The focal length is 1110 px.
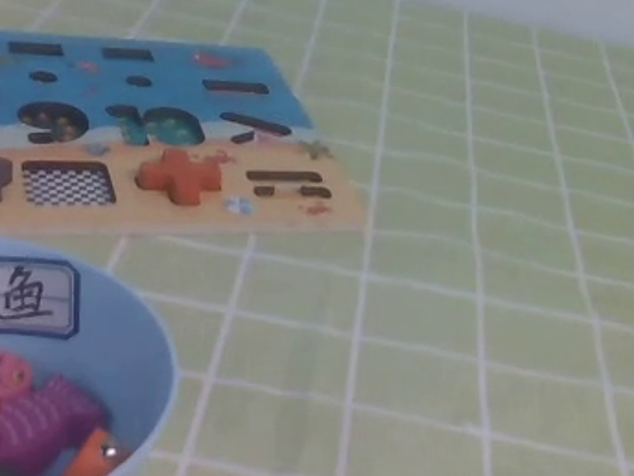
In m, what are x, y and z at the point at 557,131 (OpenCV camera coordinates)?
(0.131, -0.058, 0.597)

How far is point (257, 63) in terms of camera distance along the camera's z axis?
0.597 metres

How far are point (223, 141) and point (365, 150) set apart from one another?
2.74 inches

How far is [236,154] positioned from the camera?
50.8 centimetres

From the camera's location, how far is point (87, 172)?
1.544 ft

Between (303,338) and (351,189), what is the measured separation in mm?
114

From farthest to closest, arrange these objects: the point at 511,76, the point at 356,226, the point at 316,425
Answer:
1. the point at 511,76
2. the point at 356,226
3. the point at 316,425

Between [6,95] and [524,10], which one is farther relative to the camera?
[524,10]

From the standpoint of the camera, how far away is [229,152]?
0.507 m

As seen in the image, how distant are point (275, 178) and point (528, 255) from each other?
11.6cm

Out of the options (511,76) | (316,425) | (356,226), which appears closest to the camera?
(316,425)

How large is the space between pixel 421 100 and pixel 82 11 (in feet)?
0.630

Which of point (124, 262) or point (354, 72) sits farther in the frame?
point (354, 72)

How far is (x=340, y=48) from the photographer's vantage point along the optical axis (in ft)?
2.097

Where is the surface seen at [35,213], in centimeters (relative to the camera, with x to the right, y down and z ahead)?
(-10.8, -1.0, 43.8)

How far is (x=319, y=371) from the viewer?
38.8cm

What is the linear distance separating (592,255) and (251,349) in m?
0.179

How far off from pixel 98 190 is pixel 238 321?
0.095 metres

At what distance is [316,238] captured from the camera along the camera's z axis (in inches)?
18.17

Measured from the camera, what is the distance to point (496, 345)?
422mm

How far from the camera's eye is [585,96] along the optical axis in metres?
0.645

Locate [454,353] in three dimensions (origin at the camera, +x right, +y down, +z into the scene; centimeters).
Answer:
(5.1, 4.3, 41.3)
